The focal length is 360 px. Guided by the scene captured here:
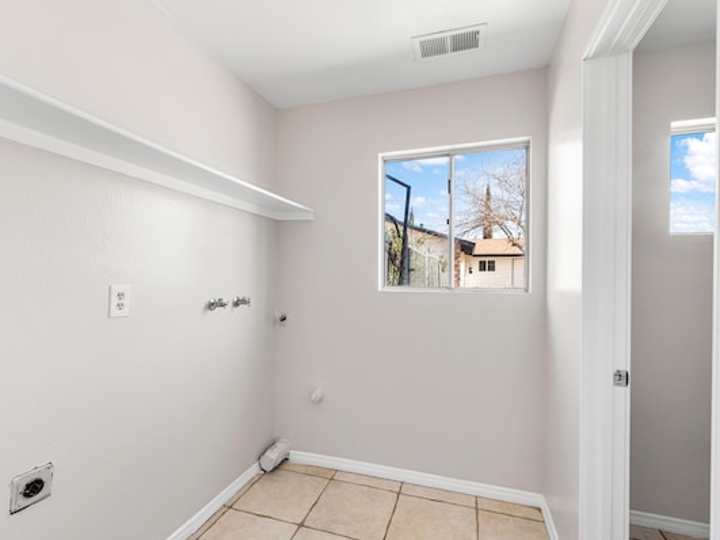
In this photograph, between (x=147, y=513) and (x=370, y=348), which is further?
(x=370, y=348)

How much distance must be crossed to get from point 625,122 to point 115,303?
2.03 metres

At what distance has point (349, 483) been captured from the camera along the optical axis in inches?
88.1

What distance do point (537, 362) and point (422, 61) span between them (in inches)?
71.3

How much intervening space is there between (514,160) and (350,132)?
3.45ft

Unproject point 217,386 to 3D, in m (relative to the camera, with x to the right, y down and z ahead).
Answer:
(-0.79, 0.64, 1.98)

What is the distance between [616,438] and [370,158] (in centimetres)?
190

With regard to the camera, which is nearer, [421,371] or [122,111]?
[122,111]

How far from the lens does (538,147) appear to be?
2081 mm

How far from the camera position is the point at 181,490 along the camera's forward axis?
1.73 metres

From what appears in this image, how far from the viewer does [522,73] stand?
2.12 metres

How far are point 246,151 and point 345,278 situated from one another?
1.01 m

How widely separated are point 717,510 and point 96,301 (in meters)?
1.75

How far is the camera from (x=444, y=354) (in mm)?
2226

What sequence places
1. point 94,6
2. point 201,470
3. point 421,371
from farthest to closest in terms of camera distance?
point 421,371, point 201,470, point 94,6

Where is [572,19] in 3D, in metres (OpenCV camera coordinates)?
(0.90, -1.06, 1.57)

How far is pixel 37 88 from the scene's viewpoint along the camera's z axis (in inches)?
45.0

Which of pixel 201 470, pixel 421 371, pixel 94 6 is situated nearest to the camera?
pixel 94 6

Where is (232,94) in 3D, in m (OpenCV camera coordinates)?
(-0.75, -1.03, 2.12)

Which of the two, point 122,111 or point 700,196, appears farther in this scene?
point 700,196

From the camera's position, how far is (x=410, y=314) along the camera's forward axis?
230 centimetres

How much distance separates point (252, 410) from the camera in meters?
2.30

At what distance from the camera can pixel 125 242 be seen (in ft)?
4.78
